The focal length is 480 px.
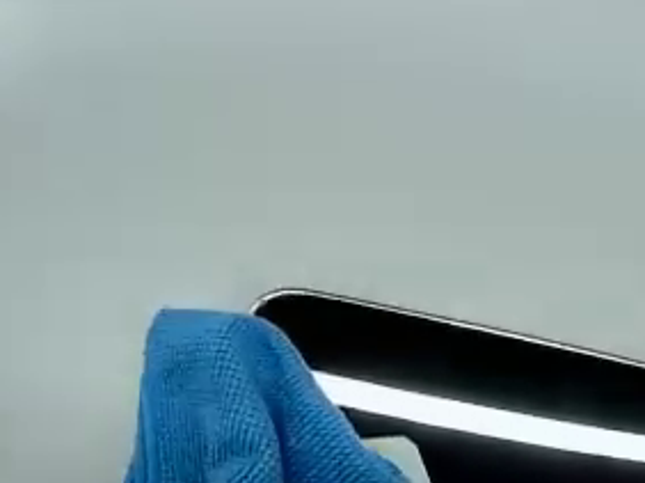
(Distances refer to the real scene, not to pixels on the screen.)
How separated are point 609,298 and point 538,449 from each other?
0.06 m

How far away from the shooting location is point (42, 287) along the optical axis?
0.16m

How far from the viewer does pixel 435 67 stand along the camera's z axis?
19.5 cm

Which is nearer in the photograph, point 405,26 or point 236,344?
point 236,344

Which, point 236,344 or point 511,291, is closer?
point 236,344

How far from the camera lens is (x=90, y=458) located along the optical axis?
5.23 inches

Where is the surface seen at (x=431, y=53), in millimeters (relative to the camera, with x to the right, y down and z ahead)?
(50, -83, 199)

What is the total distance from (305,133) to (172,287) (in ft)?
0.25

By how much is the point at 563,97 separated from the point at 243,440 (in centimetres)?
18.5

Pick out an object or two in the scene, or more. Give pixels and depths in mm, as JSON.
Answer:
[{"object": "white round table", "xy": [218, 72], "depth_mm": 204}, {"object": "blue cleaning cloth", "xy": [241, 426], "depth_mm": 100}]

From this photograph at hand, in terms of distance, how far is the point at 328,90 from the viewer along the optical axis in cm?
19.2

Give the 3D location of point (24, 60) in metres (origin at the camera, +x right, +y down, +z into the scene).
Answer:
(-0.172, -0.118, 0.237)

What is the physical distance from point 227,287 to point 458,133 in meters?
0.10

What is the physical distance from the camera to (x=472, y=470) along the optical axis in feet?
0.40

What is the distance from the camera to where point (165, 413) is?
0.11 meters

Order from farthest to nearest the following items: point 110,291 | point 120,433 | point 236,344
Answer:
point 110,291, point 120,433, point 236,344

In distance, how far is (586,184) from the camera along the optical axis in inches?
6.49

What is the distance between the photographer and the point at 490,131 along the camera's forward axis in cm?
17.7
